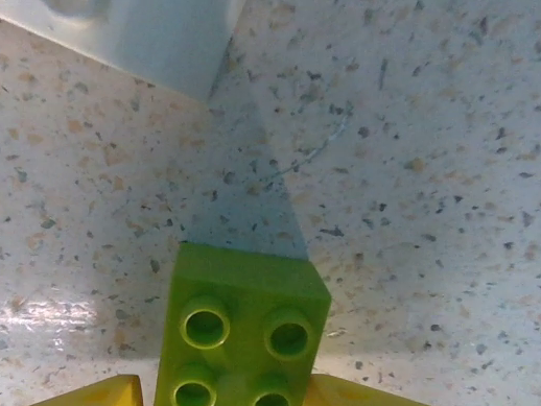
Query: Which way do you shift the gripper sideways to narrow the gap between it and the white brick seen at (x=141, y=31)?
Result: left
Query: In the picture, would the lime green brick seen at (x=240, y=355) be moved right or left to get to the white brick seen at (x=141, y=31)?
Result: left
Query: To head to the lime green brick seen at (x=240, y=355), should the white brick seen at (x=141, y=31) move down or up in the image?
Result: down
